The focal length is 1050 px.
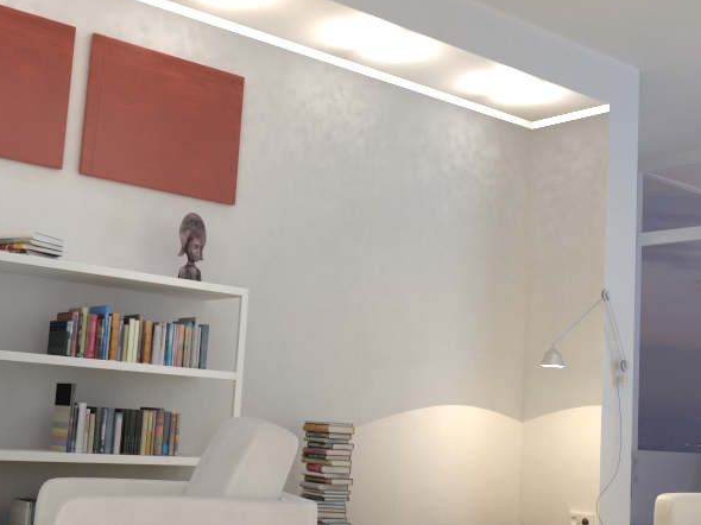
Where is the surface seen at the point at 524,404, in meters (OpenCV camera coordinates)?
(1.28, 1.05, 7.83)

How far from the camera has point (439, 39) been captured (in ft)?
21.5

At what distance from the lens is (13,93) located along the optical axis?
17.9ft

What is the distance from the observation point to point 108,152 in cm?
578

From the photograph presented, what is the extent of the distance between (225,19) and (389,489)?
3192 millimetres

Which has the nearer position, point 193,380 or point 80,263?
point 80,263

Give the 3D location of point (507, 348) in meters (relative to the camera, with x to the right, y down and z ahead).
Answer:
(1.16, 0.63, 7.79)

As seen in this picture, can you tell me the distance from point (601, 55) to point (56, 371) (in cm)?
445

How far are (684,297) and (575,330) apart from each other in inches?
255

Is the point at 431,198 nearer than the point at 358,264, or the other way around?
the point at 358,264

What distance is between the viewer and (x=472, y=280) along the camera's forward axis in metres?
7.61

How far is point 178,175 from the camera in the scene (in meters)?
6.06

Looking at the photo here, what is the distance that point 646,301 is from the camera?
44.5ft

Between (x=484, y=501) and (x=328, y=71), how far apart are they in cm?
320

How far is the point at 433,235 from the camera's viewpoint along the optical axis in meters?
7.39

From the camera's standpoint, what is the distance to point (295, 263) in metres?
6.60

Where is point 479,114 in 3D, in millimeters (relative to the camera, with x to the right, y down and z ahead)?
(945, -1087, 7794)

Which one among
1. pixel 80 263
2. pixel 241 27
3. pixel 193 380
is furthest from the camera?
pixel 241 27

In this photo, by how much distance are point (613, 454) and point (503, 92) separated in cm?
264

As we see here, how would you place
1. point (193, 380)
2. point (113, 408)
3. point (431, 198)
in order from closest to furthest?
point (113, 408) → point (193, 380) → point (431, 198)

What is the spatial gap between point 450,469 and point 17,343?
3.26 meters

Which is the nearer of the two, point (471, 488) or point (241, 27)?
point (241, 27)

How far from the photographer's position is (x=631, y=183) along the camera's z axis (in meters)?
7.72
